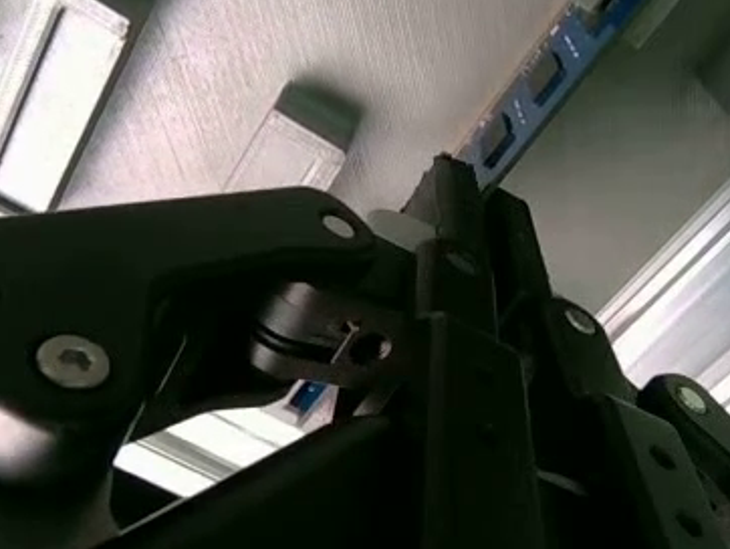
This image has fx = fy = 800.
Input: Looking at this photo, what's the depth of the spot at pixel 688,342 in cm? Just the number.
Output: 20
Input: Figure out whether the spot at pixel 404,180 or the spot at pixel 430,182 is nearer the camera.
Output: spot at pixel 430,182
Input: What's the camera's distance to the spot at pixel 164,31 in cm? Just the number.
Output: 16
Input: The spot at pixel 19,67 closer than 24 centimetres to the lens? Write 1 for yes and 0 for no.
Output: 1
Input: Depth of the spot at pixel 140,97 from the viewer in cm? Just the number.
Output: 17
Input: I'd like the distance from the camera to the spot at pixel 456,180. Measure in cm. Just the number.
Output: 15
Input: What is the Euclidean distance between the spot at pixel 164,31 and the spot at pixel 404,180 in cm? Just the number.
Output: 6
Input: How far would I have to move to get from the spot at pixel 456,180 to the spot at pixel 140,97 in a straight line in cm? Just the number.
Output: 7
